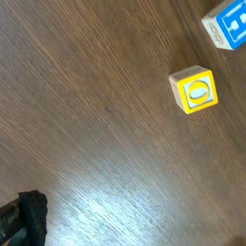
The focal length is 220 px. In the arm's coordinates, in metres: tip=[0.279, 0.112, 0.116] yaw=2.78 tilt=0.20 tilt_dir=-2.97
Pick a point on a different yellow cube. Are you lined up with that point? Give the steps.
Different yellow cube: pixel (197, 89)
Spot straight below the gripper: (132, 112)
Error right in the picture ~ 0.051 m
Error up in the picture ~ 0.028 m
Picture right, in the arm's axes = (cos(yaw), sin(yaw)) = (cos(2.78), sin(2.78)) = (-0.935, 0.354)
Picture up, in the arm's axes = (-sin(yaw), cos(yaw)) = (-0.354, -0.935)
Move = error right * picture right + error up * picture up = 0.051 * (-0.935, 0.354) + 0.028 * (-0.354, -0.935) = (-0.058, -0.008) m
Goal = tip + move = (0.279, 0.112) + (-0.058, -0.008) = (0.221, 0.104) m
Length of the move = sqrt((-0.058)**2 + (-0.008)**2) = 0.059 m
Lined up (within 0.02 m)? 0.059 >= 0.02, so no
